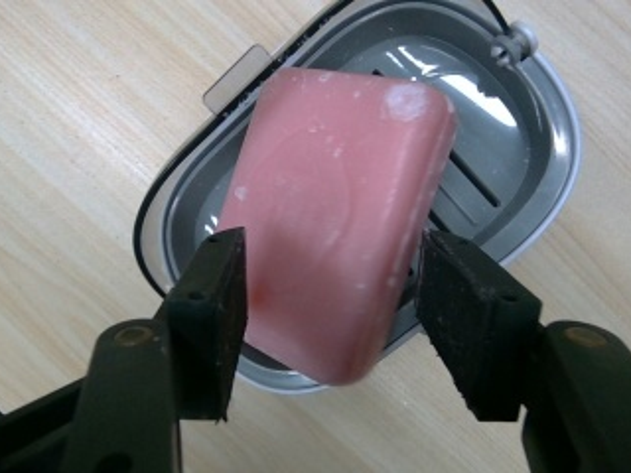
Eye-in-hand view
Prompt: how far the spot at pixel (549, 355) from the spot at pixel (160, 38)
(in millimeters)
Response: 172 millimeters

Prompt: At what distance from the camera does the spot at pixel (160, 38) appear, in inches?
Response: 6.6 inches

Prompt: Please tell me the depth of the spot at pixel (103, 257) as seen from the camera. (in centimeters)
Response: 18.8 centimeters

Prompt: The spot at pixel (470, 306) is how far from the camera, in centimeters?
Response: 7.9 centimeters

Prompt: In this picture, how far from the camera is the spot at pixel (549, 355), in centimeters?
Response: 6.8 centimeters

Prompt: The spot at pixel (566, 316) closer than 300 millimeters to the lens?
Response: Yes

